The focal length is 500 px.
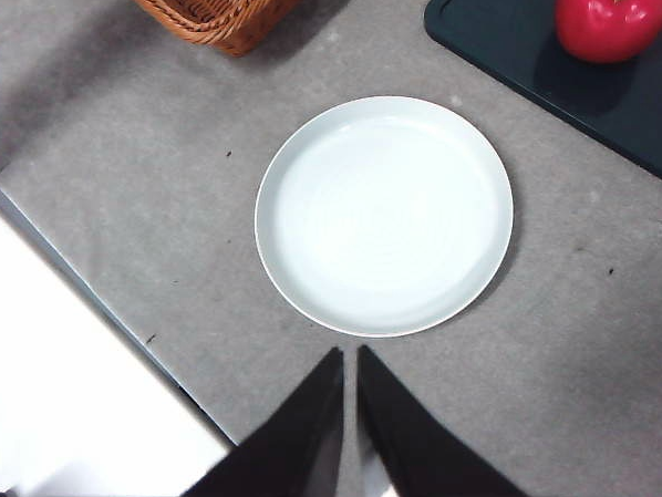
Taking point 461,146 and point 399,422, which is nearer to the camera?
point 399,422

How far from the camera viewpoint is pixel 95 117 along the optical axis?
453 millimetres

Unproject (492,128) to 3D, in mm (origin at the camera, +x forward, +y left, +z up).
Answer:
(379, -124, 92)

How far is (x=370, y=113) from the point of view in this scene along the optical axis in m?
0.39

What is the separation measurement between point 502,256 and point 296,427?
276 millimetres

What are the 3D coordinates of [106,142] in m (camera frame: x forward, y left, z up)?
(0.442, 0.195, 0.093)

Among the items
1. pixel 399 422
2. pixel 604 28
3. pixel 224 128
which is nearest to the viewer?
pixel 399 422

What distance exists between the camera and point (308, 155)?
39.5 cm

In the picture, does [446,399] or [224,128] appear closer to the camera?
[446,399]

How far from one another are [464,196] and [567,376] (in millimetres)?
139

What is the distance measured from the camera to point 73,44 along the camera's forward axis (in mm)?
486

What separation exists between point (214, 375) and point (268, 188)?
14.3 centimetres

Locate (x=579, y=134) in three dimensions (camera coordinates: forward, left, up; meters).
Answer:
(0.364, -0.184, 0.085)

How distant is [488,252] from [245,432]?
0.679 feet

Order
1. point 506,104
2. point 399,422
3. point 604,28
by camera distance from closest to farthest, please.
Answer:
point 399,422 < point 604,28 < point 506,104

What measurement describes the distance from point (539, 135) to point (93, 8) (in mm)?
436

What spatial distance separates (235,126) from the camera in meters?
0.42

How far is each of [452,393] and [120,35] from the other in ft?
1.42

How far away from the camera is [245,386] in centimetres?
35.4

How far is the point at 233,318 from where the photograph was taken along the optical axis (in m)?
0.37

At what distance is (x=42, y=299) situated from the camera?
404mm

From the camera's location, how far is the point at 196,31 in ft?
1.25

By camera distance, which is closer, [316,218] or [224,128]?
[316,218]
